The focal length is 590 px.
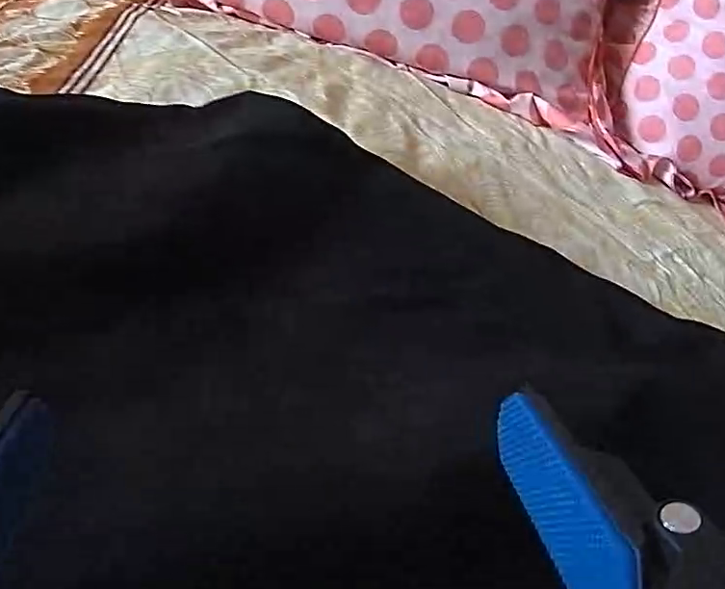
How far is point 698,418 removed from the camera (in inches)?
8.78

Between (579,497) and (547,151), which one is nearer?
(579,497)

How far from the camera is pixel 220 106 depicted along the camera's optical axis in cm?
26.5

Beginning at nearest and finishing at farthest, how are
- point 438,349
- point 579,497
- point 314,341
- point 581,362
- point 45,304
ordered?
point 579,497 → point 45,304 → point 314,341 → point 438,349 → point 581,362

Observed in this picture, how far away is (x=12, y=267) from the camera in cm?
16.3

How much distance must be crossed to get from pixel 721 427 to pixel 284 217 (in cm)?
21.4

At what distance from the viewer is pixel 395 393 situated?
0.204 meters

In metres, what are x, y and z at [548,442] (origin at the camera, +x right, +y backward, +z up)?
(0.034, -0.102, -0.027)

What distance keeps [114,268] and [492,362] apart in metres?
0.147

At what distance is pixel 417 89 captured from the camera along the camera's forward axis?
0.452 meters

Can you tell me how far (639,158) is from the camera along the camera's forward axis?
1.603 feet

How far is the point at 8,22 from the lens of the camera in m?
0.326

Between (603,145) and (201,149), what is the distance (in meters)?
0.372

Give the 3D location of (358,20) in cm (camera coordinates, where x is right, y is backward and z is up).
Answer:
(0.2, -45.0, 22.3)

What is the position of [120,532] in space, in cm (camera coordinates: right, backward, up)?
(-5.8, -13.0, -6.1)

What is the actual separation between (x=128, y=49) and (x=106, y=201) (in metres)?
0.198

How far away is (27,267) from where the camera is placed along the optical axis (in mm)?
166

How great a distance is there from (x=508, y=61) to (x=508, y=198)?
180mm

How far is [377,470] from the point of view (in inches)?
6.99

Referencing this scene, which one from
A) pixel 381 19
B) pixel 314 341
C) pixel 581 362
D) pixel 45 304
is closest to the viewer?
pixel 45 304

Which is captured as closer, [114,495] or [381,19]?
[114,495]

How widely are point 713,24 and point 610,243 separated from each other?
300mm

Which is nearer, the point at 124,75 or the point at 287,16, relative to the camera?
the point at 124,75
